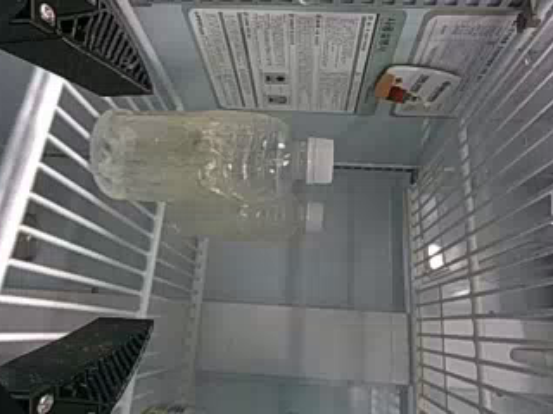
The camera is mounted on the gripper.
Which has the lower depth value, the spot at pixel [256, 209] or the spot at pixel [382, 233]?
spot at pixel [256, 209]
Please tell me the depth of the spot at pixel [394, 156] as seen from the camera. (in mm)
467
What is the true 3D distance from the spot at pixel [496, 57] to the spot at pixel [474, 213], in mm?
125
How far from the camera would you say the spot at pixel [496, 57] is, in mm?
285
